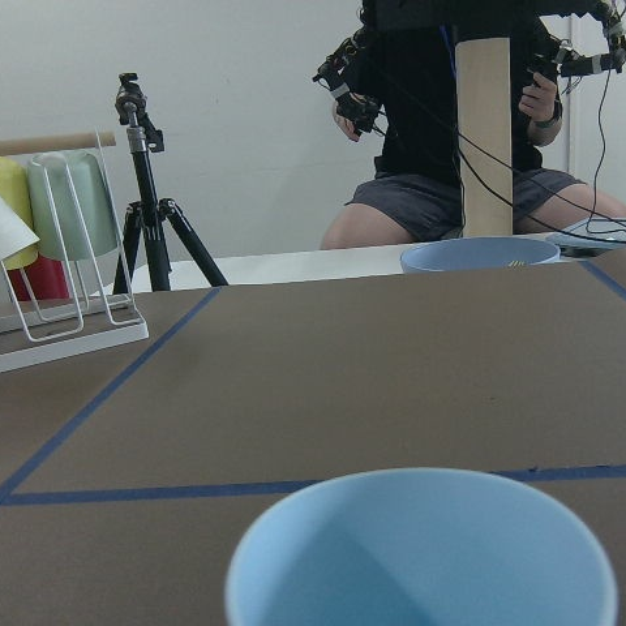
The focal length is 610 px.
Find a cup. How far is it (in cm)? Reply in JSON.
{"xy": [67, 179], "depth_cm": 51.2}
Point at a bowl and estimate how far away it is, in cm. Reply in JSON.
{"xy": [472, 253], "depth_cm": 83.2}
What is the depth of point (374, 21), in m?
1.143
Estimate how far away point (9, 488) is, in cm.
31.2
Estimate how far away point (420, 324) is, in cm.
50.1
